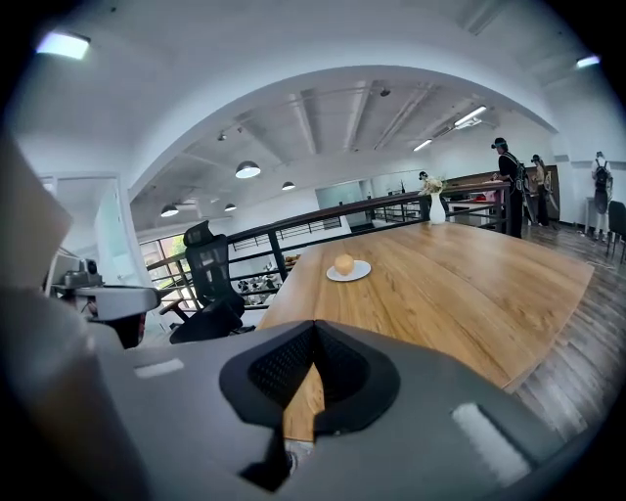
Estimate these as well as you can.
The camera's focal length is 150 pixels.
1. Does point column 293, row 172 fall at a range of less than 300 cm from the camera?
no
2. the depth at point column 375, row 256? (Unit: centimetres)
approximately 57.5 cm
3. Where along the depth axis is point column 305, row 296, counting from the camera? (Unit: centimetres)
approximately 41.5 cm
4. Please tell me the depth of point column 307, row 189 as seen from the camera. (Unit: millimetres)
approximately 5891 mm
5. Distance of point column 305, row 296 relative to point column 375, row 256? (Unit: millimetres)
approximately 332 mm
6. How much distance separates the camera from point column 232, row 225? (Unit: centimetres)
approximately 631.6 cm
